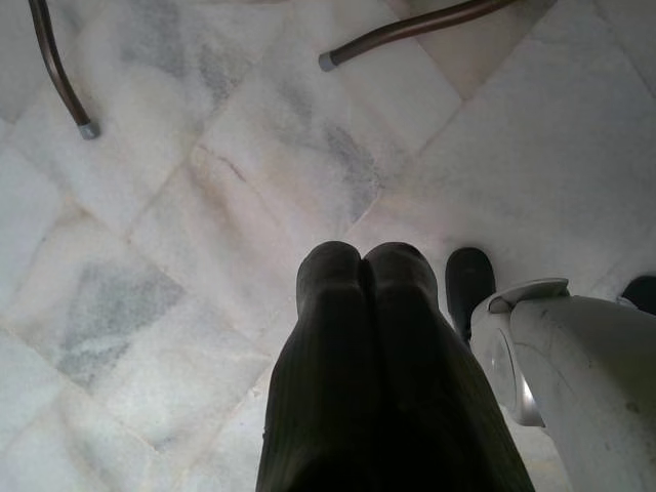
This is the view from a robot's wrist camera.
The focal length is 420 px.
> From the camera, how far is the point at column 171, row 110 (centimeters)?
64.8cm
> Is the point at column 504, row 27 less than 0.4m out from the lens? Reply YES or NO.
NO
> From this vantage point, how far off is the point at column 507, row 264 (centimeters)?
59.9cm
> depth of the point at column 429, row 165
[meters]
0.607m
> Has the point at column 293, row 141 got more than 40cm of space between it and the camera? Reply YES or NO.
YES
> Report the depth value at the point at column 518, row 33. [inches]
23.3in
